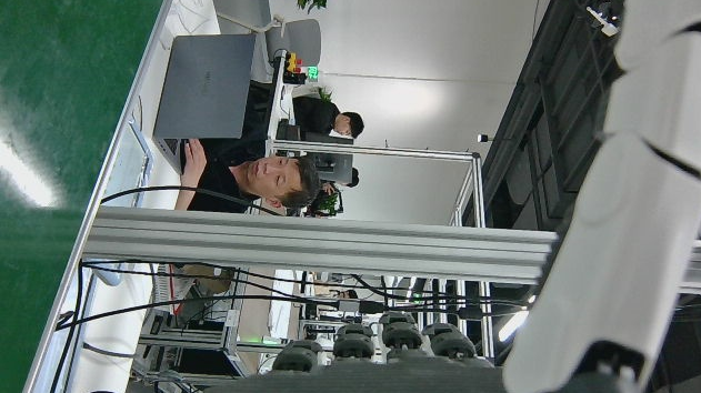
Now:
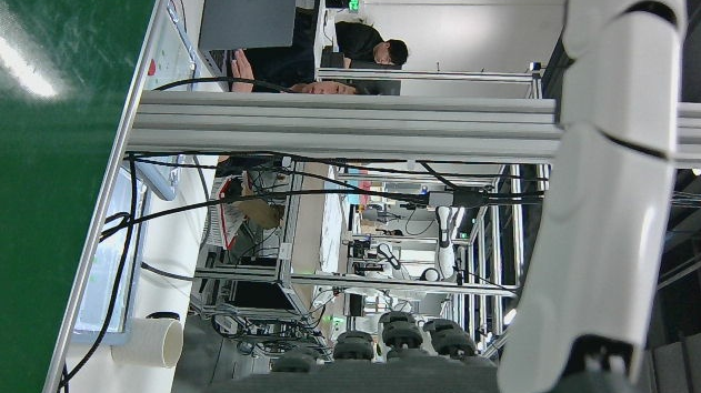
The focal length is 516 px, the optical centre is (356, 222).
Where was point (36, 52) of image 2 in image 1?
out of view
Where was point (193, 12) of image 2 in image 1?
[150, 104]
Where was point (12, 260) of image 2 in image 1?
out of view
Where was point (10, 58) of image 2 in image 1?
out of view
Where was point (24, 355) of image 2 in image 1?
out of view
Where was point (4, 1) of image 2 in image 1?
out of view
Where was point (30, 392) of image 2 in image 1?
out of view
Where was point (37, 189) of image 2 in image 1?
out of view
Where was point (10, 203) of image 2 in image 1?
out of view
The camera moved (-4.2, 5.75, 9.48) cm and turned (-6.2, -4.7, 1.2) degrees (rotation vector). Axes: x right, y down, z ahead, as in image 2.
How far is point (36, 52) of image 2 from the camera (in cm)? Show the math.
Same point in image 1: out of view, so can't triangulate
Estimated depth ≈ 29.0 cm
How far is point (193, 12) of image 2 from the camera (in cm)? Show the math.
Same point in image 1: (150, 104)
Lens distortion: small
With the camera's turn undone = (150, 104) rotated by (6.2, 4.7, -1.2) degrees = (189, 52)
Parallax in y = 52 - 12 = 40 px
Pixels from centre = 52 - 222 = -170 px
Depth = (focal length × move down - pixels from centre × move ahead) / parallax = (516 × 5.75 - (-170) × 9.48) / 40 = (2967 - (-1611.6)) / 40 = 4578.6 / 40 = 114.5 cm
